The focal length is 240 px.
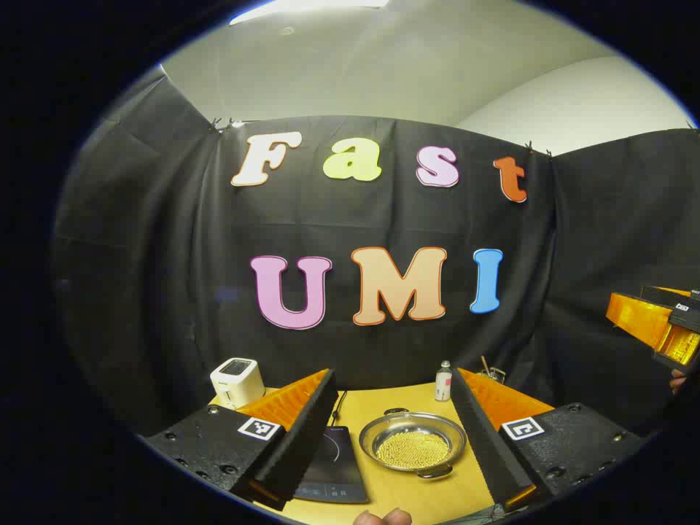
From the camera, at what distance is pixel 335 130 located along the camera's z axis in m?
0.855

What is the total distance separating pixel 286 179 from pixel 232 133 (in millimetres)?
514

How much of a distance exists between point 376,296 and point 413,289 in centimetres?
12.9

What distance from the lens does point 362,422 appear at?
22.51 inches

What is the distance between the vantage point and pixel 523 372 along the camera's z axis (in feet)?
2.558

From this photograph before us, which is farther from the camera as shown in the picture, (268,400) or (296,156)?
(296,156)

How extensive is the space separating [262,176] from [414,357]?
3.300 feet

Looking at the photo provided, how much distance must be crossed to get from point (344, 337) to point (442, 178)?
783mm

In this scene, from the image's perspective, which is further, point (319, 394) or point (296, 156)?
point (296, 156)

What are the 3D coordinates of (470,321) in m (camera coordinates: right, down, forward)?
(0.464, 0.265, 0.796)

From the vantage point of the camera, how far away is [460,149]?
2.678 feet

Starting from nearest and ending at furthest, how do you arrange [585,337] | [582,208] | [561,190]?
[585,337], [582,208], [561,190]

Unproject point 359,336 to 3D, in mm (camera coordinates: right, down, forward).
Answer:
(28, 299, 794)

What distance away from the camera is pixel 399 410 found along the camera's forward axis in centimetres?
57.6

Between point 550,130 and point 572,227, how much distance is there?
0.846m

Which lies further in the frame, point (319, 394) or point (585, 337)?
point (585, 337)

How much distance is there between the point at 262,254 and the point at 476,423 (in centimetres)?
85.7

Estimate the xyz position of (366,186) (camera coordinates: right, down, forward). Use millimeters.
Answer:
(52, -320, 821)

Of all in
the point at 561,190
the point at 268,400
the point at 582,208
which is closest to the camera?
the point at 268,400

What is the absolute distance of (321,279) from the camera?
797mm

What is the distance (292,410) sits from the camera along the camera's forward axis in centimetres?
9.2

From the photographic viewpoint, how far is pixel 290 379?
798mm

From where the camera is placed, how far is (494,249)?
78.3 centimetres
